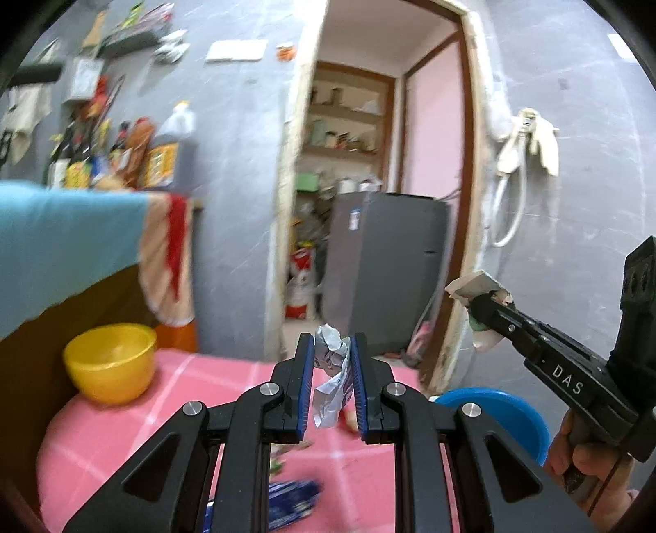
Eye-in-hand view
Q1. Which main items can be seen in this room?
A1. Bowl, basin, bottles, crumpled wrappers, pink cloth, grey cabinet-like unit, shelves, grippers

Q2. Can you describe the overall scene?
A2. Two black grippers are held over a surface covered in pink checked cloth, each holding a crumpled piece of wrapper or paper. A yellow bowl sits on the left and a blue basin on the right. Behind them, a doorway in a grey wall opens onto a storage area with shelves and a large grey unit.

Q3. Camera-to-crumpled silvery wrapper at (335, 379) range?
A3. It's about 11.6 centimeters away.

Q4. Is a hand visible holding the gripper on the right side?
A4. Yes, a hand is holding the gripper on the right.

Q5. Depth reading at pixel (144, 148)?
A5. Around 42.0 centimeters.

